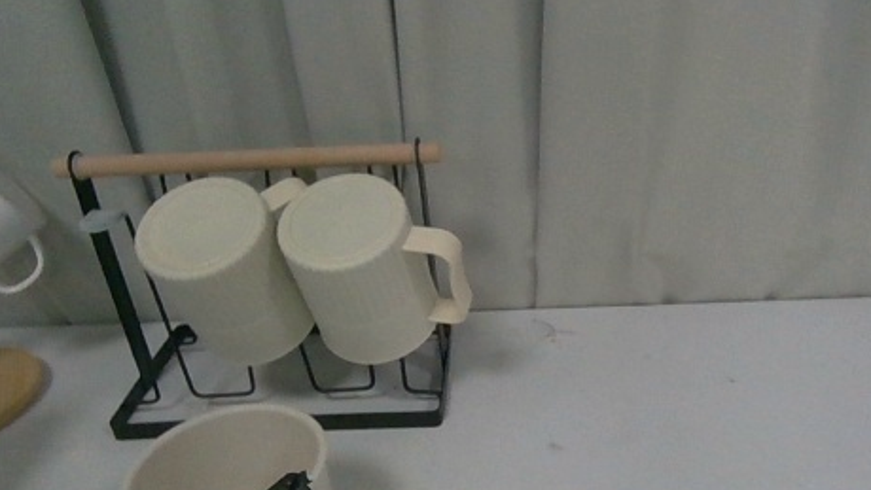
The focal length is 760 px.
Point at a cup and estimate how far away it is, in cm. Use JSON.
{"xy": [351, 243], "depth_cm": 40.3}
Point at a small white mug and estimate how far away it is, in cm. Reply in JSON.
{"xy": [205, 241], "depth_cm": 40.3}
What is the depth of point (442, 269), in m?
0.562
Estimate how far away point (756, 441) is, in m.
0.487
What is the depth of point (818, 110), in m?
0.523
